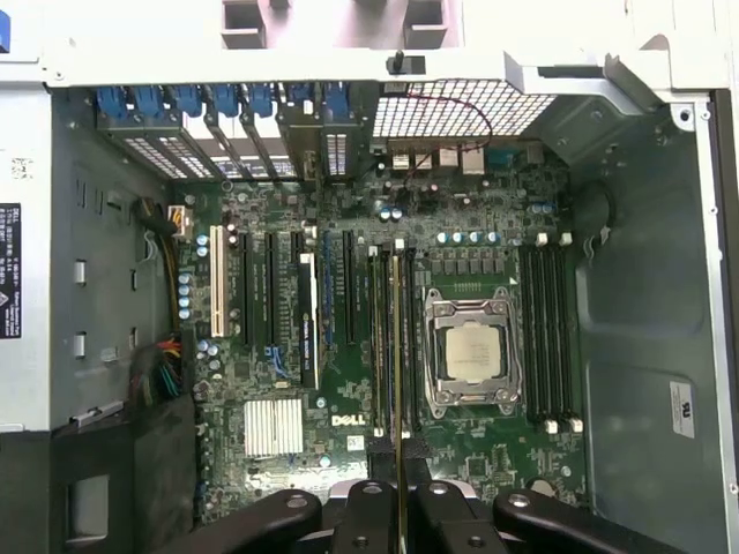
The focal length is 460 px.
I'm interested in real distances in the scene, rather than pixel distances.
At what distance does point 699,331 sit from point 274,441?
289mm

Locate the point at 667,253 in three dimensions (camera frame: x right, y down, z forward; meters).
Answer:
(0.179, -0.018, 0.272)

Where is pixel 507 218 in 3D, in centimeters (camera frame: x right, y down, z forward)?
(11.4, -5.3, 37.8)

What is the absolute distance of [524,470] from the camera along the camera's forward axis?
365 millimetres

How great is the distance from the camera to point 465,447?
0.364m

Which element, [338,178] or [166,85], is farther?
[338,178]

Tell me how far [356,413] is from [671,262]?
24.1 centimetres

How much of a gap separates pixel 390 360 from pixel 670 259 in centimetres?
20.0

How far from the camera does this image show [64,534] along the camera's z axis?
0.706 feet

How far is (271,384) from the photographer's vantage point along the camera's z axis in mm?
359

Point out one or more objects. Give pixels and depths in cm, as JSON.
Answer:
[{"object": "motherboard", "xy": [462, 290], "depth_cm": 37.1}]

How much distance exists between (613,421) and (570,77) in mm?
240

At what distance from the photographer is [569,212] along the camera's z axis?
38.0cm

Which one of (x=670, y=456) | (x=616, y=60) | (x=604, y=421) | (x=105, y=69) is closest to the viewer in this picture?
(x=105, y=69)

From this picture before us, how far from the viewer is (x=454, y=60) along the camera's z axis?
226mm

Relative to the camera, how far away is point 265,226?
1.204 feet

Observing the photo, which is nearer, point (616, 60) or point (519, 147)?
point (616, 60)

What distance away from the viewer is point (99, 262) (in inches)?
10.26
